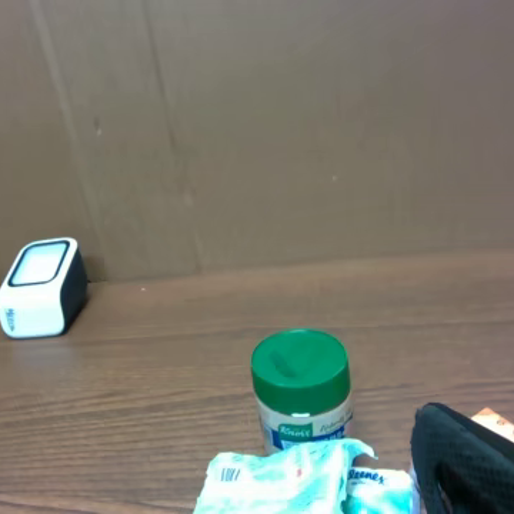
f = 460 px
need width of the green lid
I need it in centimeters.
Something like 6 cm.
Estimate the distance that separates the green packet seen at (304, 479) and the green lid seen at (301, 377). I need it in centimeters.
Close to 6 cm.
